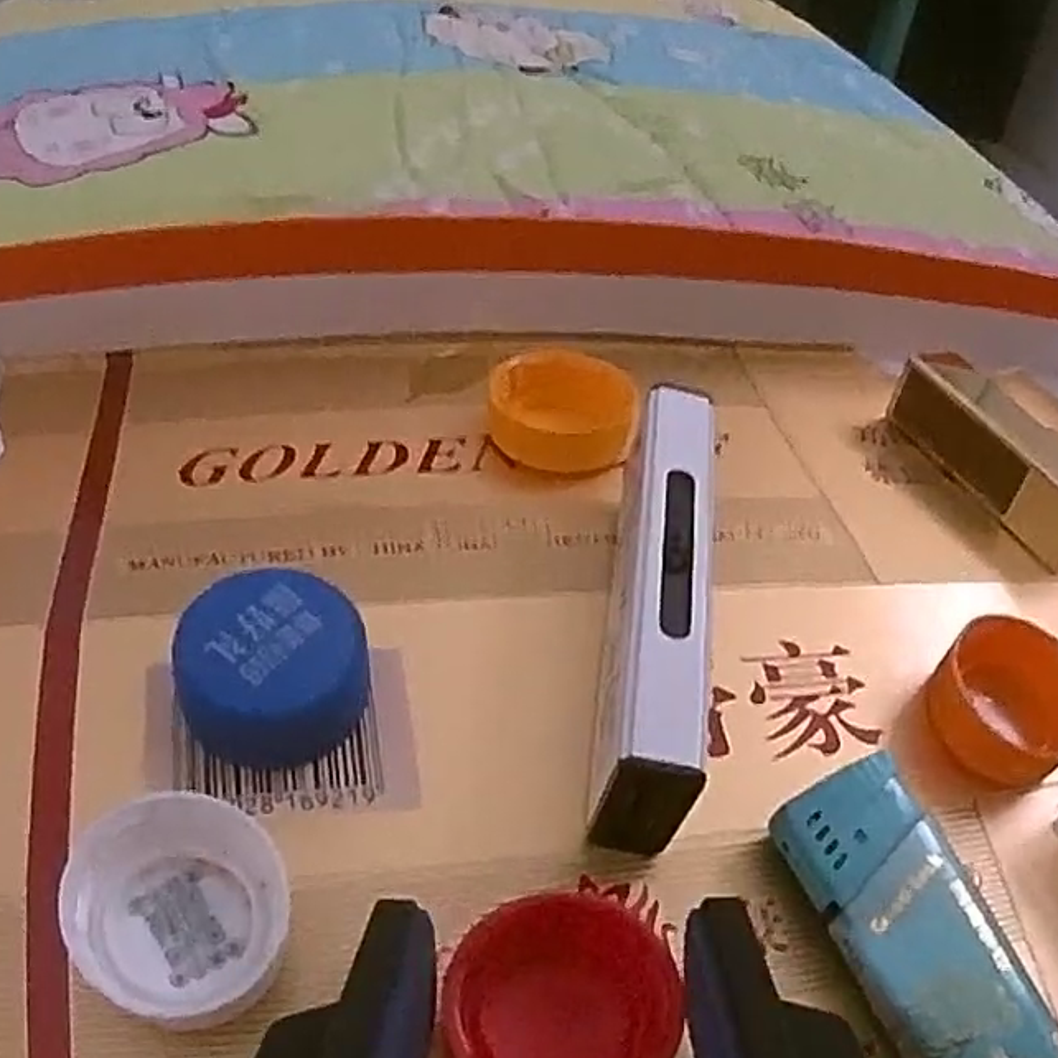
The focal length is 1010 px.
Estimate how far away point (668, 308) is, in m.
0.23
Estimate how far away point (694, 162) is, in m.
0.32
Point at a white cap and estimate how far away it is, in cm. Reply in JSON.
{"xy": [170, 902], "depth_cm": 12.3}
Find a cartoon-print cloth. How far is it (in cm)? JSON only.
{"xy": [262, 91], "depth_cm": 32.6}
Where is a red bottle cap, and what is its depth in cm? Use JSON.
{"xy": [564, 1007], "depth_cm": 12.7}
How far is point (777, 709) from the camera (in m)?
0.17
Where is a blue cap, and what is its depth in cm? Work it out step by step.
Position in the image: (271, 650)
Endpoints: (270, 569), (270, 768)
Apparent size = 768 - 569 = 199 px
True size ≈ 2.9 cm
Distance from the camera = focal length × true size / apparent size = 1010 × 2.9 / 199 = 14.7 cm
